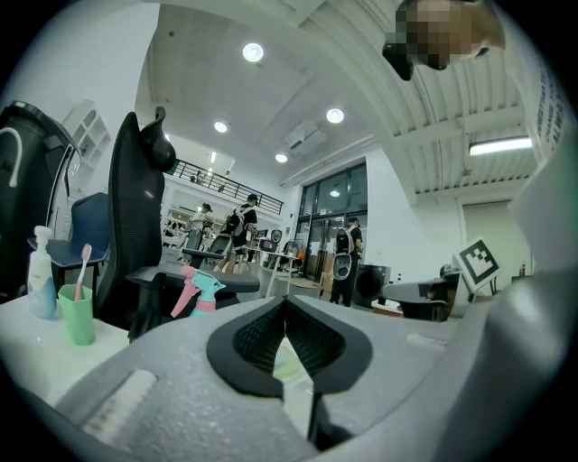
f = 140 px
Pick the nearer of the surface at (405, 163) and the surface at (339, 214). Answer: the surface at (405, 163)
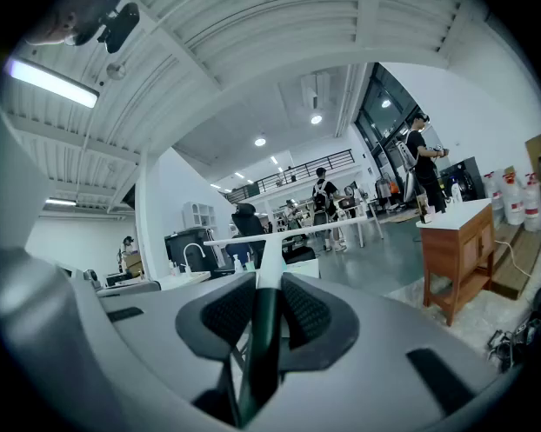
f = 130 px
Pick the nearer of the surface at (290, 173) and the surface at (197, 193). Answer: the surface at (197, 193)
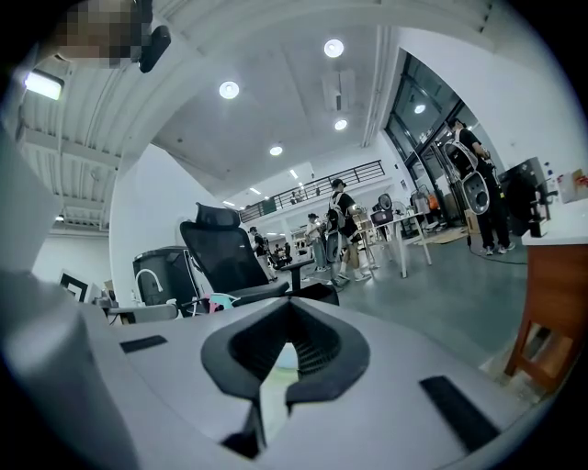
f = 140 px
Pick the nearer of the surface at (242, 134) and the surface at (355, 181). Answer: the surface at (242, 134)
